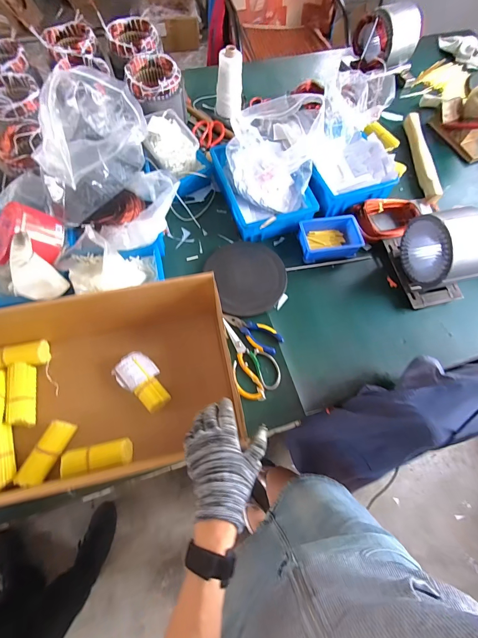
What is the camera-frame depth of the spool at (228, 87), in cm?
88.9
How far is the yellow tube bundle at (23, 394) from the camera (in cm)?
62.2
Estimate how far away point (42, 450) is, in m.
0.565
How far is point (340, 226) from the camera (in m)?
0.766
